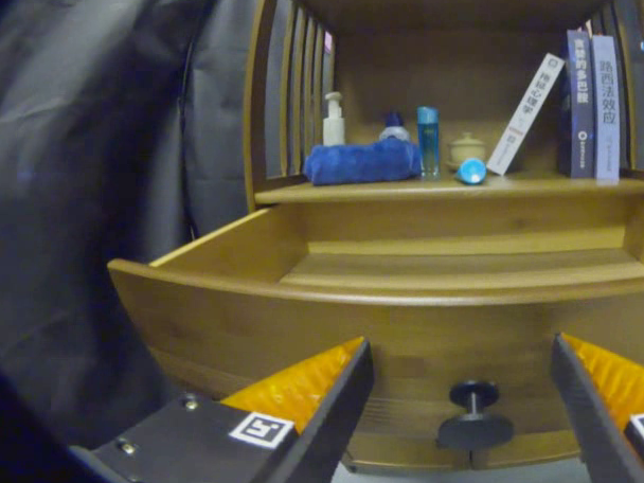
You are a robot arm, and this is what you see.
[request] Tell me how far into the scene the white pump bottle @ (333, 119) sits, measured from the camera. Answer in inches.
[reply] 25.2
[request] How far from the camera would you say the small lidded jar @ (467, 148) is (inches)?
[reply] 21.9
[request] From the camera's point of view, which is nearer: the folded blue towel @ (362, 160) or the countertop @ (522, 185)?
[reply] countertop
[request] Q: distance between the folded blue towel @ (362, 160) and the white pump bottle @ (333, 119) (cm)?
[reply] 21.2
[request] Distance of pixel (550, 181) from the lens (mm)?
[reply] 373
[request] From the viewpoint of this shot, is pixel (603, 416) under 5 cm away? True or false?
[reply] False
